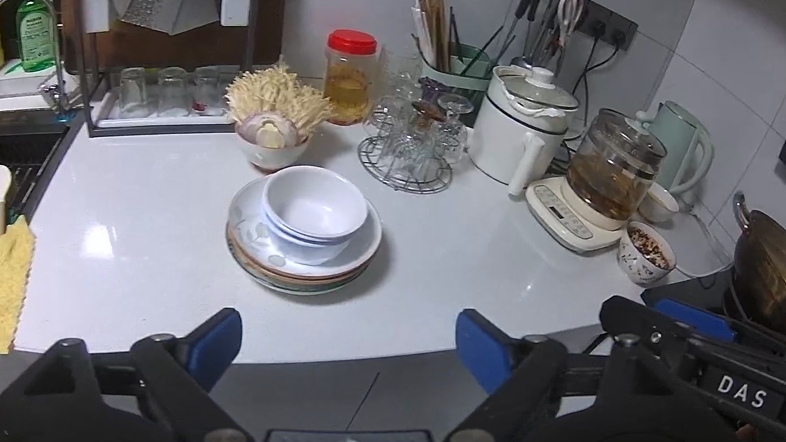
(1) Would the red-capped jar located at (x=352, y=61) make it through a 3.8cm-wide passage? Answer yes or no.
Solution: no
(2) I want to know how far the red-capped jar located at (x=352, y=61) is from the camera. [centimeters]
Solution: 73.4cm
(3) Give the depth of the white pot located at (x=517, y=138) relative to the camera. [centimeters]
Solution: 69.0cm
